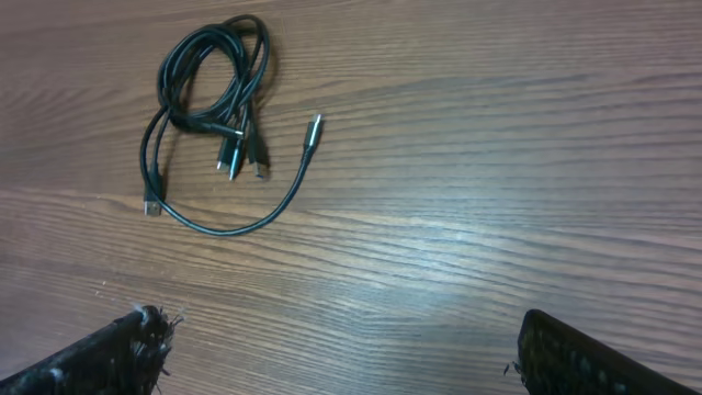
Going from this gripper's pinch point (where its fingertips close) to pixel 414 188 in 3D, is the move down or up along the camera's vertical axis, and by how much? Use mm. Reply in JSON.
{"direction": "up", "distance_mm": 41}

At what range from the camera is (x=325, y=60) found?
32.5cm

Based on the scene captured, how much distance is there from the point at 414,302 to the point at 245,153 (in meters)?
0.195

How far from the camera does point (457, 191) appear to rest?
26.7 centimetres

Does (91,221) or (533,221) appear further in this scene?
(91,221)

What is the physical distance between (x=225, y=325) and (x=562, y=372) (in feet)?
0.875

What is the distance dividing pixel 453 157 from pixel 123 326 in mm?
242

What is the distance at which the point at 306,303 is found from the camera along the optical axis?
277 mm

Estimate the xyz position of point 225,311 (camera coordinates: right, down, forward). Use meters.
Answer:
(-0.102, 0.096, 0.294)

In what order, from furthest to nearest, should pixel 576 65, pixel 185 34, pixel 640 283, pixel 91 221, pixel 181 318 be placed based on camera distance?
pixel 185 34, pixel 91 221, pixel 181 318, pixel 576 65, pixel 640 283

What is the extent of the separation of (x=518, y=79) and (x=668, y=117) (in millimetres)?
100

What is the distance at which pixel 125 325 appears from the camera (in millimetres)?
78

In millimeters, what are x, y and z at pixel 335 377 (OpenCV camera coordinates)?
(-9, 133, 259)

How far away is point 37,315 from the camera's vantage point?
0.344 m

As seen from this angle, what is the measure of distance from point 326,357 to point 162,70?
0.309 meters

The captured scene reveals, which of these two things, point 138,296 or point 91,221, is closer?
point 138,296

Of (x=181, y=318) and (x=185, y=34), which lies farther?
(x=185, y=34)

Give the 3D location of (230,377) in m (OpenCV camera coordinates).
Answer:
(-0.092, 0.144, 0.279)

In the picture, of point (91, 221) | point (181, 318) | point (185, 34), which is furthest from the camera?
point (185, 34)

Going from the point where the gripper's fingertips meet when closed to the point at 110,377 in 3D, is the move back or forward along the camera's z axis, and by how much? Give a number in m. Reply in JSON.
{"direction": "back", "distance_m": 0.023}

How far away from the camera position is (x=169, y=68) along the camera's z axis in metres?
0.352

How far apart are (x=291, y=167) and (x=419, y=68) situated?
0.137m

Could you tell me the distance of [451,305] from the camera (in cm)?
24.9

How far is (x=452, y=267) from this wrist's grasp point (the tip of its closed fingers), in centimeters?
17.8

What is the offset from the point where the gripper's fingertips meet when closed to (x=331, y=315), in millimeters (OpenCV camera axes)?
(-12, 56, 175)

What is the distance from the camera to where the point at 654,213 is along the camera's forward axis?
9.05 inches

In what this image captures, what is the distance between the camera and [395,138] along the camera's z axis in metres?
0.290
